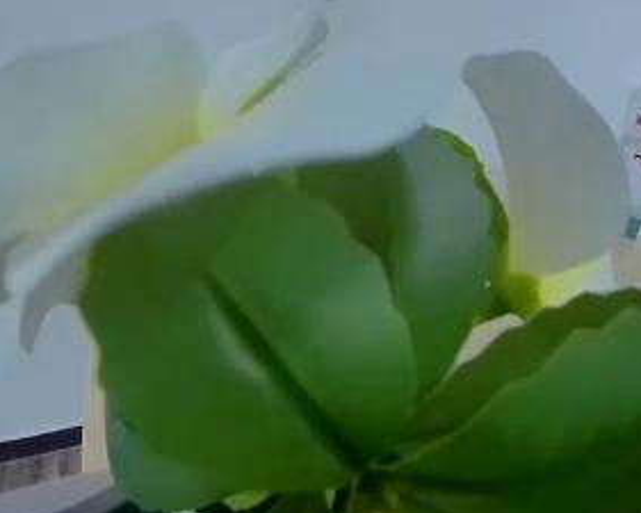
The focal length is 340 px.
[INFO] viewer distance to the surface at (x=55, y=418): 77 centimetres
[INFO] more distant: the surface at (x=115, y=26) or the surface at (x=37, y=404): The surface at (x=37, y=404)
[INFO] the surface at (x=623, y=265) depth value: 36 centimetres
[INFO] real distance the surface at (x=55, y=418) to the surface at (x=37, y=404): 8 centimetres
